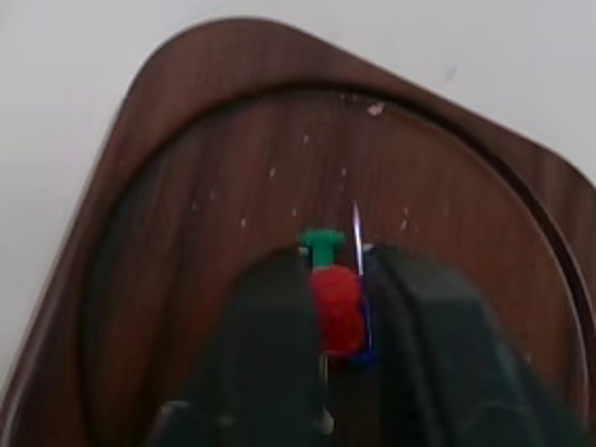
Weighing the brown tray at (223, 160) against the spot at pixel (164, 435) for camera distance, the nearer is the spot at pixel (164, 435).
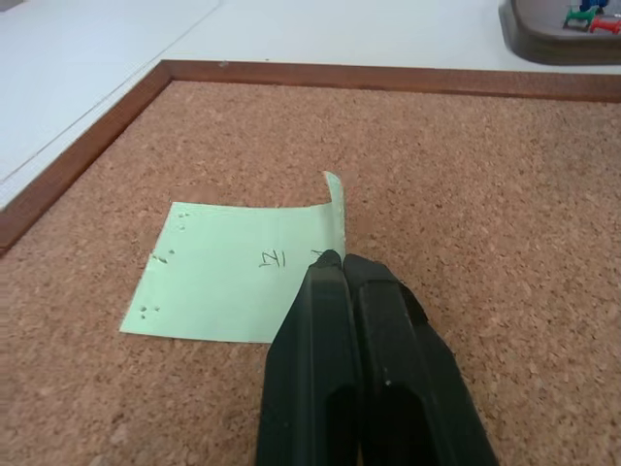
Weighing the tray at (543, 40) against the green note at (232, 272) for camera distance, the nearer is the green note.
